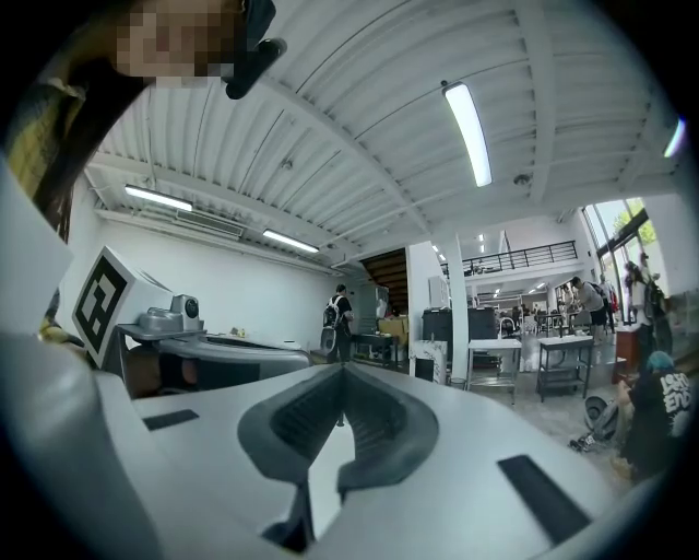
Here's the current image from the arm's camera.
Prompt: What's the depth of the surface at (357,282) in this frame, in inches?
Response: 210.0 inches

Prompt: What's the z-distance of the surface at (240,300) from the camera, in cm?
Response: 312.5 centimetres

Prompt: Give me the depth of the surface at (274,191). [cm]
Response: 203.3 centimetres

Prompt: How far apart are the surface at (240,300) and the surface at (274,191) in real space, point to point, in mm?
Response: 2322 millimetres

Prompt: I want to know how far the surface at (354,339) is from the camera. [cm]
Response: 284.4 centimetres

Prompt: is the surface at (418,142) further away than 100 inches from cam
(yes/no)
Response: No

